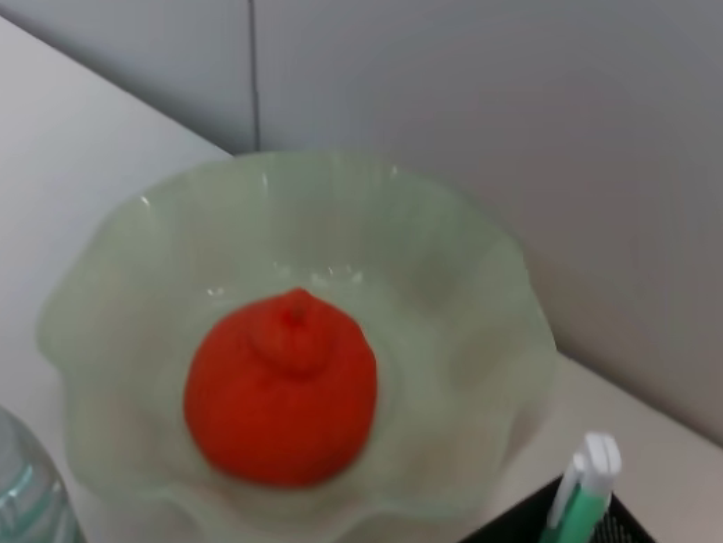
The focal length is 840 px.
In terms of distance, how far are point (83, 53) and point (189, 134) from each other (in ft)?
0.373

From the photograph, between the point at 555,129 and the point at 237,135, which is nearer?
the point at 555,129

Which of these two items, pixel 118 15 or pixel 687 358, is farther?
pixel 118 15

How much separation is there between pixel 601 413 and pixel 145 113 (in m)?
0.335

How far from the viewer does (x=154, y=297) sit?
15.89 inches

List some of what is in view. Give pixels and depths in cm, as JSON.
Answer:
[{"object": "wavy bowl", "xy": [129, 290], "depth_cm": 39.3}]

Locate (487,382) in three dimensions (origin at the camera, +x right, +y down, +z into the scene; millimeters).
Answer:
(58, 51, 382)

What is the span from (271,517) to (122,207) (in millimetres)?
159

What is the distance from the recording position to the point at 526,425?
1.307ft

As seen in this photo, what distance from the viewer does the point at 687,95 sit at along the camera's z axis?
1.041 feet

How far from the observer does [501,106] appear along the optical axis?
0.380m

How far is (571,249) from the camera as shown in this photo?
402mm

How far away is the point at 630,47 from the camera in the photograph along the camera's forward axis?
322 millimetres

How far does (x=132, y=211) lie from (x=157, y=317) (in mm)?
51

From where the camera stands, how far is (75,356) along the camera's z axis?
13.98 inches

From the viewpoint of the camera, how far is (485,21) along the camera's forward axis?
0.360 m

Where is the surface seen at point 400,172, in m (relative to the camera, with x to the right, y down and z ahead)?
(0.020, -0.051, 0.435)

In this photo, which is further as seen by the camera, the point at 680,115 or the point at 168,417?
the point at 168,417
